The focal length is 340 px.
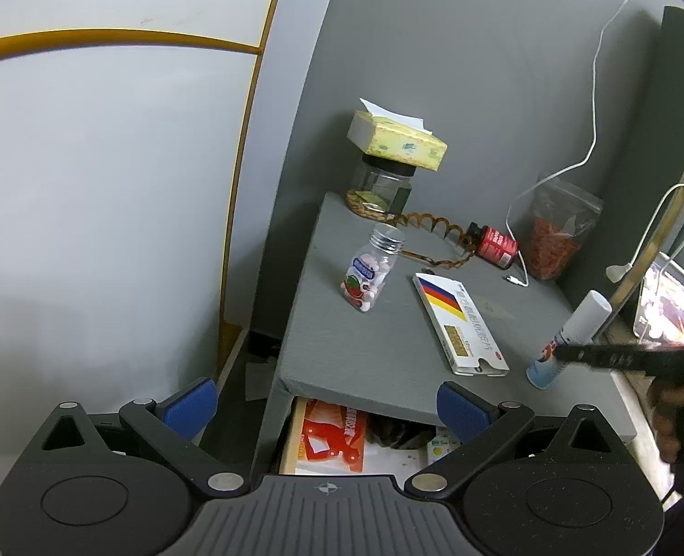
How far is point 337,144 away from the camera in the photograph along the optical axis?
624mm

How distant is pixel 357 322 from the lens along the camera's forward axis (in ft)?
1.180

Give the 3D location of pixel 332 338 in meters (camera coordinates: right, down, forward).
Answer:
(-0.009, 0.059, 0.328)

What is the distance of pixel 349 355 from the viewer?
31.7 cm

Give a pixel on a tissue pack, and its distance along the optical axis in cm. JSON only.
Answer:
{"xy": [400, 141], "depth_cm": 50.1}

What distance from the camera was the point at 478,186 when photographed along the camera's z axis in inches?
25.78

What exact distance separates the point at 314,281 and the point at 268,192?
33.2 centimetres

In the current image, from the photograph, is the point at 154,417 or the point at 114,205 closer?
the point at 154,417

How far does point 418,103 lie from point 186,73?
1.502 ft

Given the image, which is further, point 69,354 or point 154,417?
point 69,354

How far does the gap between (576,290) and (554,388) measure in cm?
39.7

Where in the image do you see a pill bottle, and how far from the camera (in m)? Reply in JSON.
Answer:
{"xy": [368, 270], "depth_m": 0.353}

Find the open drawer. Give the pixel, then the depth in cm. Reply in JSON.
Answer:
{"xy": [362, 439], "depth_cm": 36.9}

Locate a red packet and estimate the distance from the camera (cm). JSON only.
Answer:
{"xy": [335, 437], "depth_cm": 35.9}

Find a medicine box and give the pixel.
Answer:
(459, 325)

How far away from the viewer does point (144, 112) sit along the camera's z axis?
0.700 feet

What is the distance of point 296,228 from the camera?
0.724m

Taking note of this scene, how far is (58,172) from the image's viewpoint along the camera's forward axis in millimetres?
146

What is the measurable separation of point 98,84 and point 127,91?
0.113 feet

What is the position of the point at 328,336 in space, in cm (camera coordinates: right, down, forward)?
(-1.3, 5.7, 32.7)

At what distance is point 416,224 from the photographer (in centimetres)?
66.4

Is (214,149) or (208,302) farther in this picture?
(208,302)
